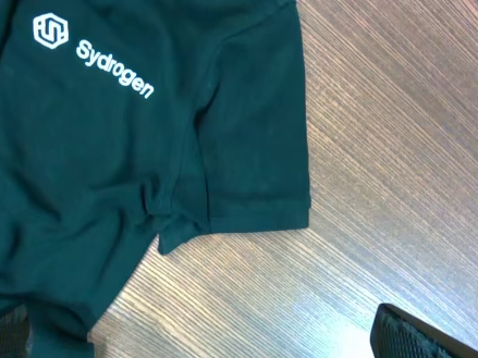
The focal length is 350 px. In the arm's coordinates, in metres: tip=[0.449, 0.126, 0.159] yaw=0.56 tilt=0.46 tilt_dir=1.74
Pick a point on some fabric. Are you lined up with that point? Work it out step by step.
Fabric: pixel (78, 126)
Where the gripper would land: (162, 240)
Error right in the picture ≈ -0.056 m
Error up in the picture ≈ 0.076 m
Picture right, in the arm's axes = (cos(yaw), sin(yaw)) = (cos(0.56), sin(0.56)) = (0.847, 0.531)
Picture up, in the arm's axes = (-sin(yaw), cos(yaw)) = (-0.531, 0.847)
Move = error right * picture right + error up * picture up = -0.056 * (0.847, 0.531) + 0.076 * (-0.531, 0.847) = (-0.088, 0.035) m
New position = tip + move = (0.449, 0.126) + (-0.088, 0.035) = (0.361, 0.161) m
Length of the move = sqrt((-0.088)^2 + 0.035^2) = 0.095 m
Lined up (within 0.02 m)? 0.095 >= 0.02, so no
